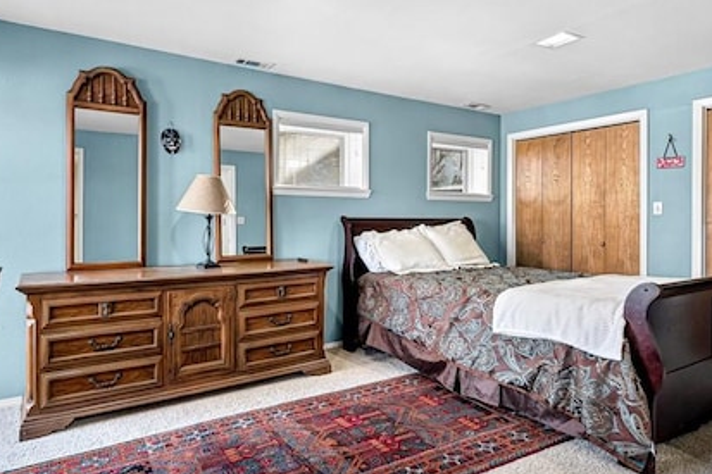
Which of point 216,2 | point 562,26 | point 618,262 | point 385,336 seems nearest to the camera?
point 216,2

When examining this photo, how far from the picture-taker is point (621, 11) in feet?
9.43

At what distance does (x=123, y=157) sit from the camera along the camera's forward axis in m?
3.10

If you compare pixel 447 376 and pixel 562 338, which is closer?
pixel 562 338

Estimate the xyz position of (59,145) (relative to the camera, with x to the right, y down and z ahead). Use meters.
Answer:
(-1.91, -0.59, 2.84)

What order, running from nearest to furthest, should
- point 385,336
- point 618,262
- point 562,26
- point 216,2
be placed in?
point 216,2
point 562,26
point 385,336
point 618,262

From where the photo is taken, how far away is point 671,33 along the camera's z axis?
127 inches

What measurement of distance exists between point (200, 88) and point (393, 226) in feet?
6.96

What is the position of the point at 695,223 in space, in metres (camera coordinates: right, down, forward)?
(2.66, -0.12, 4.10)

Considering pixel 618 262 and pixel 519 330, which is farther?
pixel 618 262

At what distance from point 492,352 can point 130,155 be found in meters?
2.67

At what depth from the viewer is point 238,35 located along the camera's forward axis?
3.02m

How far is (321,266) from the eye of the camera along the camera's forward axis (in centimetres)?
350

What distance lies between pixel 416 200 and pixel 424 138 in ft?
2.11

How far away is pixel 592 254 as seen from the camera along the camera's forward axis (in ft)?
15.8

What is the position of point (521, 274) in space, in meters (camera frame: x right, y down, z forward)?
(1.29, 0.30, 3.99)

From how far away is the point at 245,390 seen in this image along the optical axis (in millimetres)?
3128

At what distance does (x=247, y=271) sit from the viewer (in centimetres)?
314

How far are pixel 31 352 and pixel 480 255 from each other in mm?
3590

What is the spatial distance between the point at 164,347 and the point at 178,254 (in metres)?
0.80

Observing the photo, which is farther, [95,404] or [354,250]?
[354,250]

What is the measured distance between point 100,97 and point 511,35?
2.75 m

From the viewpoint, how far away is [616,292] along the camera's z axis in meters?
2.83
